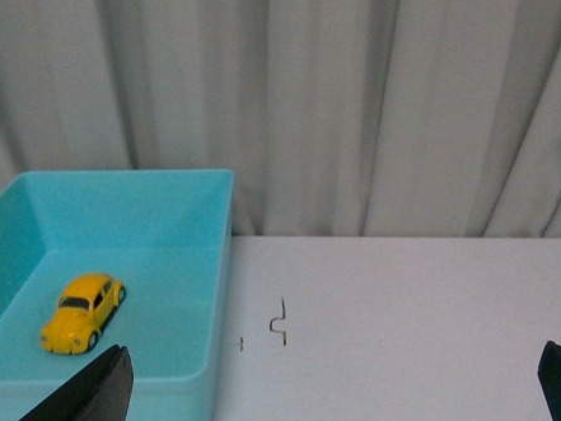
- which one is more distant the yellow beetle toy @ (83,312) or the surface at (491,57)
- The surface at (491,57).
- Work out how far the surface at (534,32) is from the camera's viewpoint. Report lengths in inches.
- 20.5 inches.
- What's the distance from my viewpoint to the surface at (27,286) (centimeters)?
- 53.9 centimeters.
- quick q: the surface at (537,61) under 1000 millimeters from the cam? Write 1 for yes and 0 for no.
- 1
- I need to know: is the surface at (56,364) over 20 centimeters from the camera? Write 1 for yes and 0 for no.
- 1
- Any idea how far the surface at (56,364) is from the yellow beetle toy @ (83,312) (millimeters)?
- 53 millimeters.
